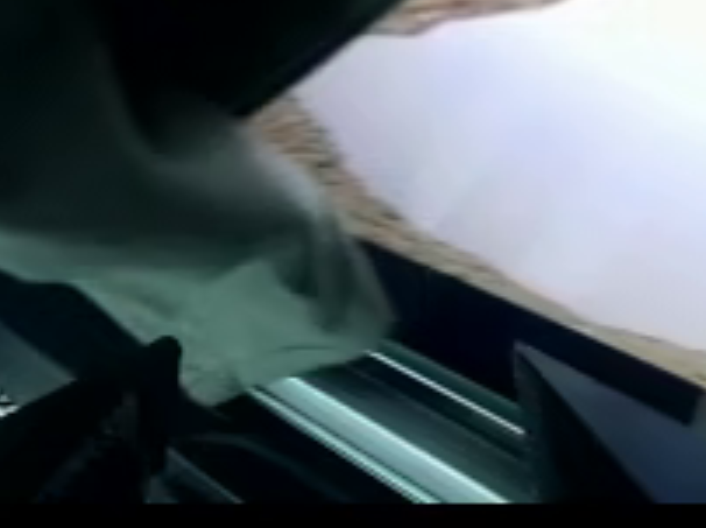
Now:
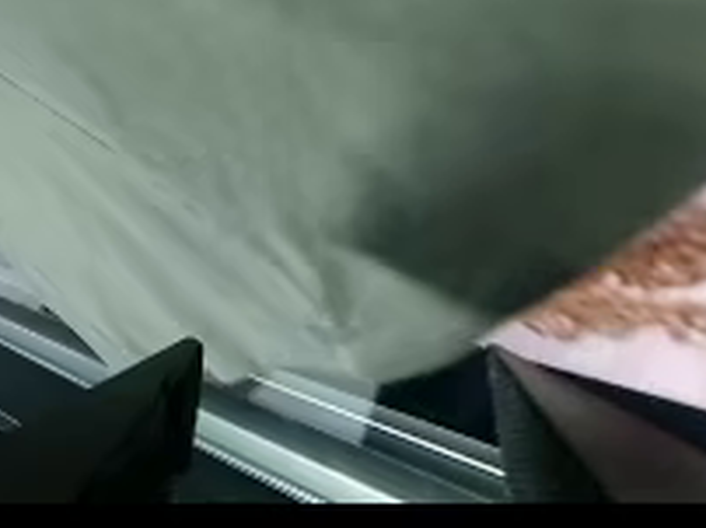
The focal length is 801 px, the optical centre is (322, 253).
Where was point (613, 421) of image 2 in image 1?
on the gripper
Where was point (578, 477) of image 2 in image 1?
on the gripper
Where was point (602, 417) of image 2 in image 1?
on the gripper
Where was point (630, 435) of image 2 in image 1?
on the gripper
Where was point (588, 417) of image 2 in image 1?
on the gripper
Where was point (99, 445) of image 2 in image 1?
on the gripper
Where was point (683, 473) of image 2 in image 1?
on the gripper
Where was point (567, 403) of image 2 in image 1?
on the gripper
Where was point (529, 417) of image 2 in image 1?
on the gripper
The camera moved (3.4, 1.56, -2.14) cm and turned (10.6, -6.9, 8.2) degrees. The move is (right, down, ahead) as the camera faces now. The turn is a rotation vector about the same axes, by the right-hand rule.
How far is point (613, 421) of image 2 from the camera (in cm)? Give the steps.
In image 1: it moves with the camera, so can't triangulate
Estimated depth: about 12.3 cm
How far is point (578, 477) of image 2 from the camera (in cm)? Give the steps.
In image 1: it moves with the camera, so can't triangulate
Estimated depth: about 11.9 cm
